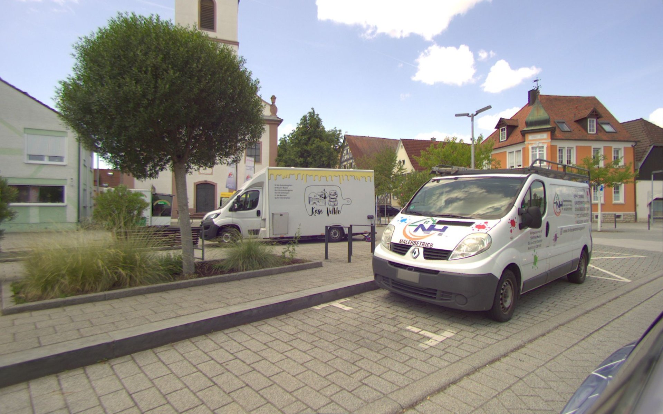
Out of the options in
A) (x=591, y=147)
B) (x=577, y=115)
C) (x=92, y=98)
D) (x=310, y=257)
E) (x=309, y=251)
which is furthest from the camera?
(x=577, y=115)

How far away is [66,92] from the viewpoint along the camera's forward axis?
476 cm

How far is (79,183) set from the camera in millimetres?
21377

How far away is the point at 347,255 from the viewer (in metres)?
8.34

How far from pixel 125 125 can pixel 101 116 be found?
314mm

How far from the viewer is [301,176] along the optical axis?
12.8 metres

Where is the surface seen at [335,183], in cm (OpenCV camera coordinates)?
(33, -75, 1334)

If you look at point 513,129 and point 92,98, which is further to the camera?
point 513,129

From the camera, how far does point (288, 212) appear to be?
1238cm

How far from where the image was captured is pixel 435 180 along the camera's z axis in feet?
19.8

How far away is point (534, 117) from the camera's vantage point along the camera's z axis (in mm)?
32085

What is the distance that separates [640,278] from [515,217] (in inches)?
188

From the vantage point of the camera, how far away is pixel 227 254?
6.95 meters

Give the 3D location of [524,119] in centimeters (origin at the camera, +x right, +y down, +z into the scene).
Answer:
(2068, -844, 3594)

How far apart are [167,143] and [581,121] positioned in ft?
132

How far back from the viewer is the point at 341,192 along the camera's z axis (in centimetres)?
1339

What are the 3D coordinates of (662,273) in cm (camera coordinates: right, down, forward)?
(734, 147, 751)

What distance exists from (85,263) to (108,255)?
0.32 m

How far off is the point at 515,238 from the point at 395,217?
5.57 ft

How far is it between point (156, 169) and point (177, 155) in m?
0.56

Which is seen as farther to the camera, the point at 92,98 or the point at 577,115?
the point at 577,115

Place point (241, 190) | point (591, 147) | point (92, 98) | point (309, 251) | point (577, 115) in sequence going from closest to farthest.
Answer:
1. point (92, 98)
2. point (309, 251)
3. point (241, 190)
4. point (591, 147)
5. point (577, 115)

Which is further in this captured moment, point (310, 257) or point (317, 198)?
point (317, 198)
